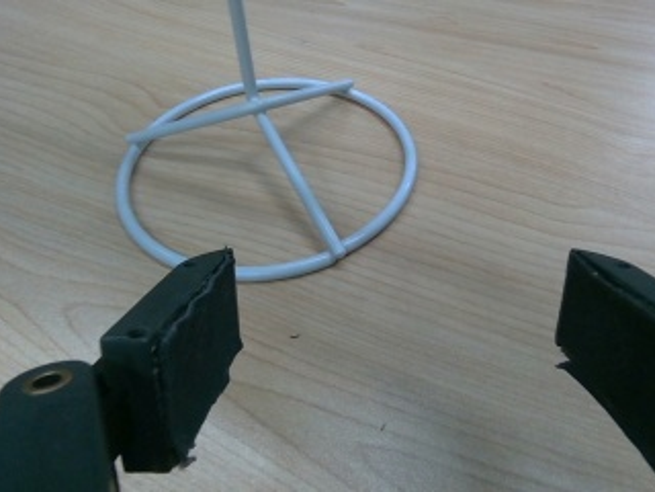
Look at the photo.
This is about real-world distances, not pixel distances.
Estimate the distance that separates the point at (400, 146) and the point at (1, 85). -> 236 millimetres
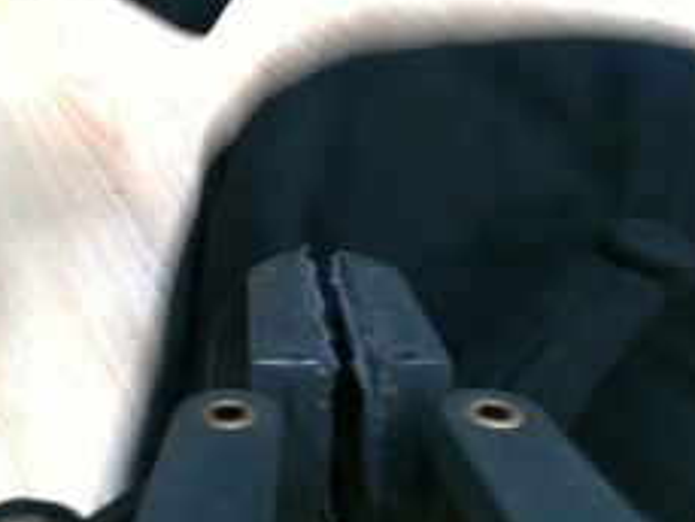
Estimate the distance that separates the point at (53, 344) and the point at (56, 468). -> 41 millimetres
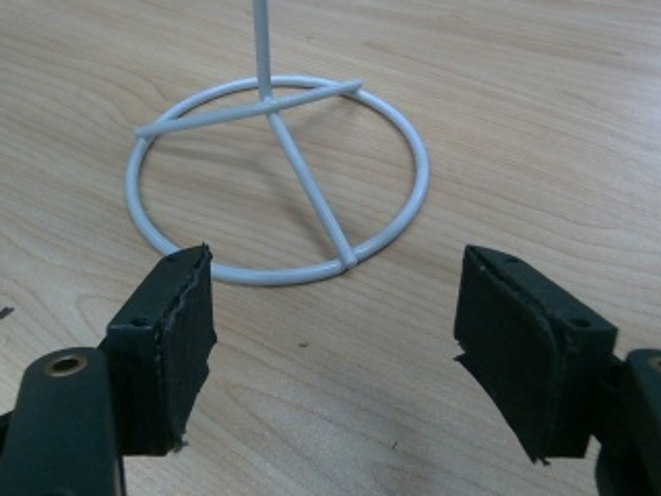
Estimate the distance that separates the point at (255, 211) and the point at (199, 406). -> 83 millimetres
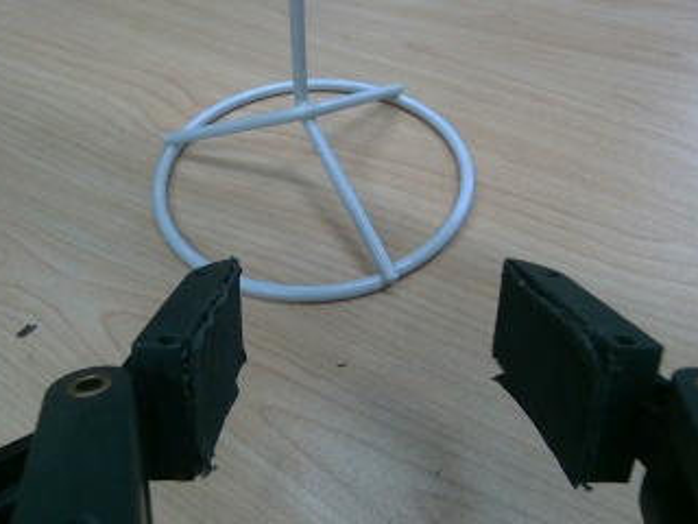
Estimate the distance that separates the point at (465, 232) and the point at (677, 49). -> 198 millimetres
